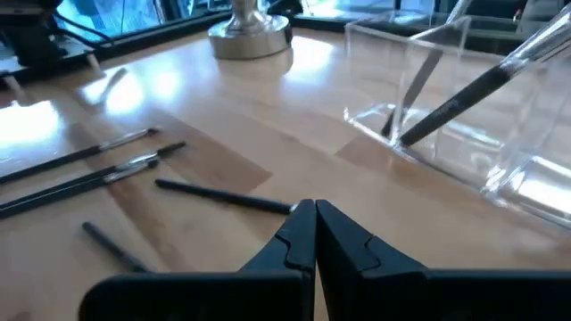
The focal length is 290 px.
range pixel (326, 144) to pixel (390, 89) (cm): 11.6
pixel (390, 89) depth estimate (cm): 29.6
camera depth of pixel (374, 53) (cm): 39.1
